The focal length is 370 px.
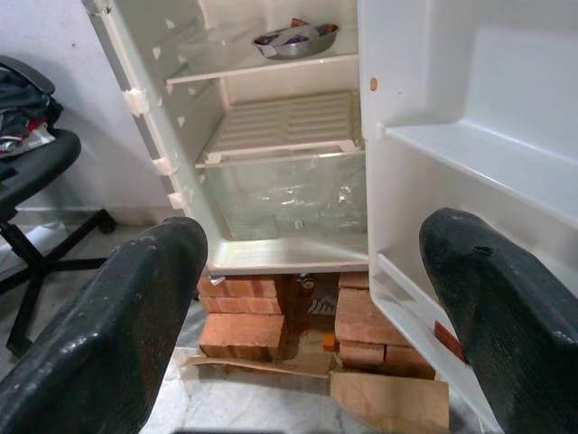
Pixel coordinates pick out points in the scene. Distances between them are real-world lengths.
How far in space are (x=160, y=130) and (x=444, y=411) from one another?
0.779 m

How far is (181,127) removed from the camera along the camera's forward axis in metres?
0.744

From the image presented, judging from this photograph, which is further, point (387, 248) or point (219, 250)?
point (219, 250)

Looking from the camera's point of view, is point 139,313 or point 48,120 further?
point 48,120

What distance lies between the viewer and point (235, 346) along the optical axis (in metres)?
0.908

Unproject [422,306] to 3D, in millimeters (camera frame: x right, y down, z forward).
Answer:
(201, 138, 563)

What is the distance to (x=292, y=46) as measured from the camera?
61.2 cm

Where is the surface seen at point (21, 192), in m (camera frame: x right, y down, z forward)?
(-0.675, -0.060, 0.922)

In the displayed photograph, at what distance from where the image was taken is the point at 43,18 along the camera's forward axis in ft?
3.318

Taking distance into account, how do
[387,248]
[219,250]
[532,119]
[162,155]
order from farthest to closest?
1. [219,250]
2. [162,155]
3. [387,248]
4. [532,119]

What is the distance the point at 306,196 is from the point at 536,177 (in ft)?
1.698

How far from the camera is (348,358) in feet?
2.674

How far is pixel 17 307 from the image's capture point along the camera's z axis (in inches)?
47.40

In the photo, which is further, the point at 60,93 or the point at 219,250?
the point at 60,93

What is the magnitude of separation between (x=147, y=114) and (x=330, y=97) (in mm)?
426

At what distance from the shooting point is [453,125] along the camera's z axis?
16.56 inches

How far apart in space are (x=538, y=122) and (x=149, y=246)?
40.2 cm

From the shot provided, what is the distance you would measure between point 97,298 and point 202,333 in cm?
95.7

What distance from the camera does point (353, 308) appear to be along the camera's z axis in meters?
0.796

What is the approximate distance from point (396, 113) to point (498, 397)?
0.409m

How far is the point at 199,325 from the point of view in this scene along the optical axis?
1062mm

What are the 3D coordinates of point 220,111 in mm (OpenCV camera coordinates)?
(-175, -262, 925)

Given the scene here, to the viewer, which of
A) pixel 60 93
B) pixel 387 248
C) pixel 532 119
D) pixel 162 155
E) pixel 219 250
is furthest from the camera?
pixel 60 93
